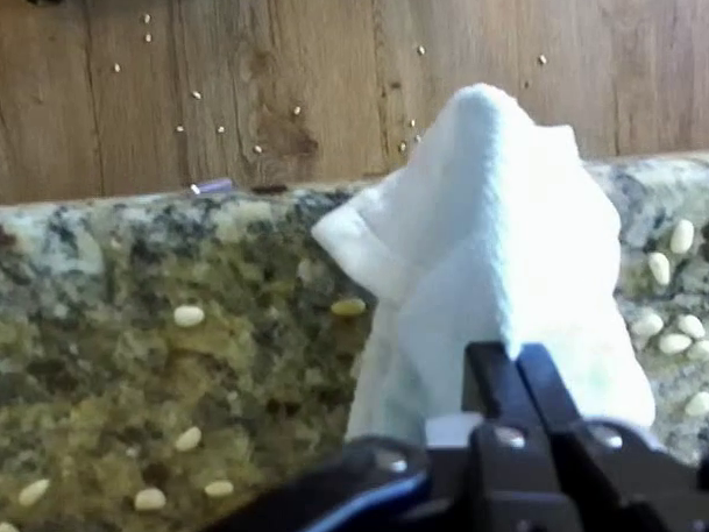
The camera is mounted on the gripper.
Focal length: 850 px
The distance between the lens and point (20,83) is 108.3 centimetres.
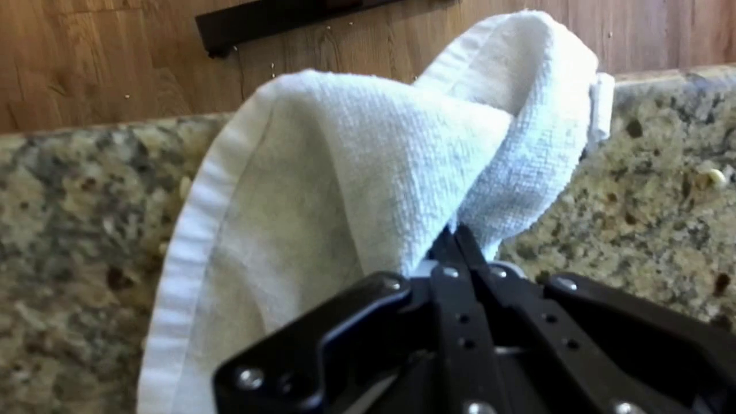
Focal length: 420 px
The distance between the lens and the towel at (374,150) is 14.1 centimetres.
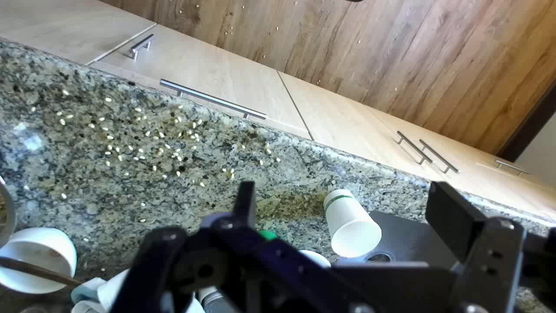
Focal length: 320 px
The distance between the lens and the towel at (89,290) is 52.6 centimetres.
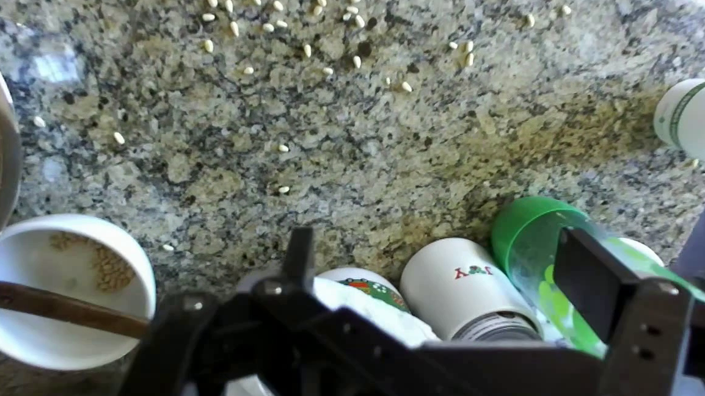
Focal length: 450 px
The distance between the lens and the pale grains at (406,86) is 37.4 centimetres.
